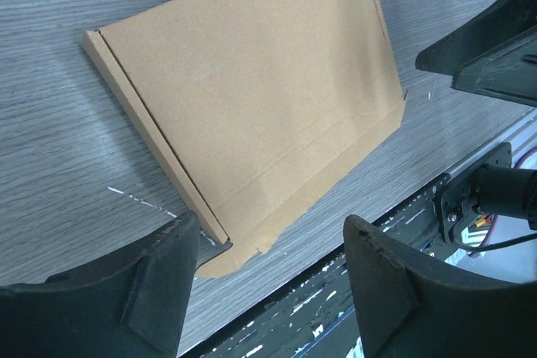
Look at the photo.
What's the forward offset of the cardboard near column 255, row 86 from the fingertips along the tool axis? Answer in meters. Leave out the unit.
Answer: 0.086
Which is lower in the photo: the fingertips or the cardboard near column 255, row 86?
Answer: the fingertips
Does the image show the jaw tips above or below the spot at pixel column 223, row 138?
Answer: below
